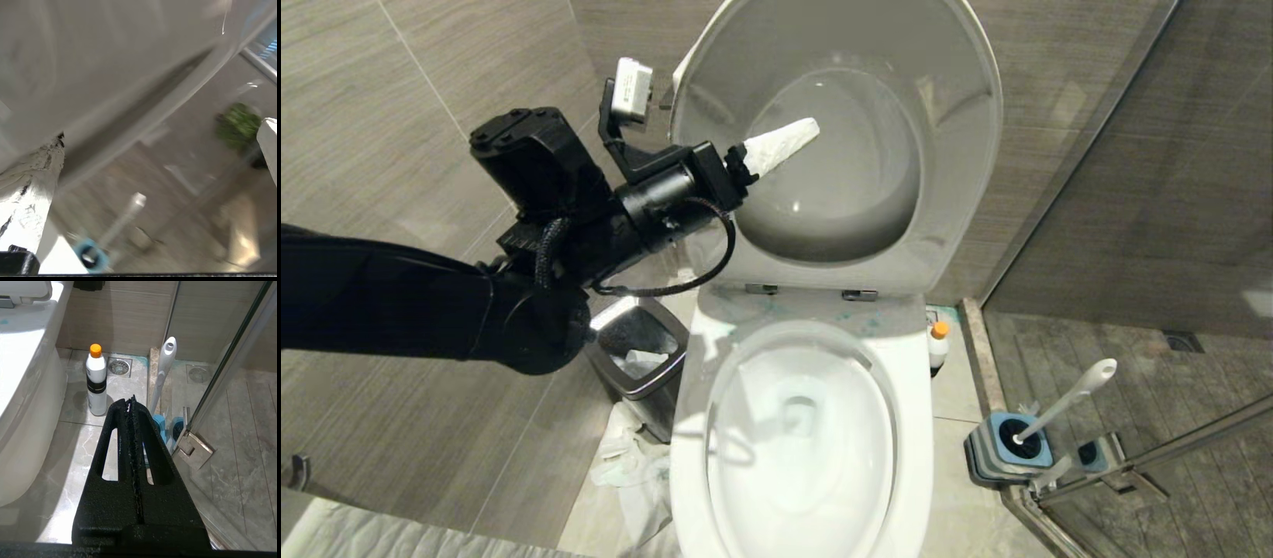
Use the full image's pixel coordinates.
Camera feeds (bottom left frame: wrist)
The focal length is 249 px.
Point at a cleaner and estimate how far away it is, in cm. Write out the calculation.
Location: (97, 381)
Edges: (86, 380), (106, 379)
Size in the image = sqrt((106 - 86)^2 + (380 - 379)^2) = 20 px
Real size: about 6.1 cm
Distance from the camera = focal length * real size / size in the image = 249 * 6.1 / 20 = 75.9 cm
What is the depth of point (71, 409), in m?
0.91
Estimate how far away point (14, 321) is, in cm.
53.8
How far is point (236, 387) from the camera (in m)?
0.34
